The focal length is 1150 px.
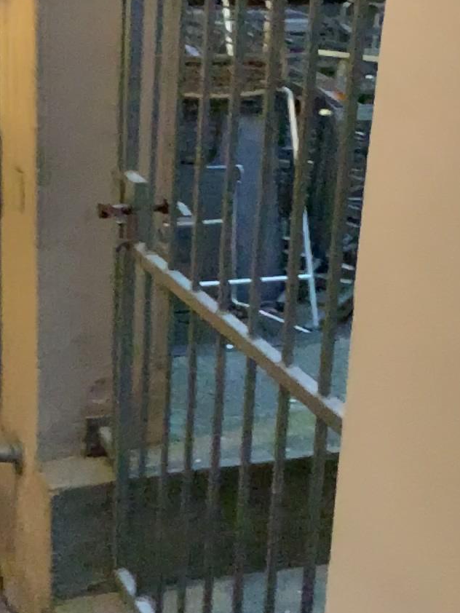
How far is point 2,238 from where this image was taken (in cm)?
283

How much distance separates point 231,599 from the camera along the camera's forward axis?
7.50 feet

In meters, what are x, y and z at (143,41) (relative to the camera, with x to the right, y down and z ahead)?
(-0.18, -0.55, 2.38)

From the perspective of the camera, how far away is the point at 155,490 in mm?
2752

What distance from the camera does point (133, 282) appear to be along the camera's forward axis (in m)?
2.67

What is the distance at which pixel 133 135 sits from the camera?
2.45 meters

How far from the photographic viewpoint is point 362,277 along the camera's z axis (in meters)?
1.25

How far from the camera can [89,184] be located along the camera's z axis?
8.29ft

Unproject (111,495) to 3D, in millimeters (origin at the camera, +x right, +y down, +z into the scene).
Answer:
(-287, 456, 2779)

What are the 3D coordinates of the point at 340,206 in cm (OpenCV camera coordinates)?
(16, -15, 169)

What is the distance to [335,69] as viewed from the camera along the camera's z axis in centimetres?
165

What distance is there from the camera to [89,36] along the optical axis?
7.96ft
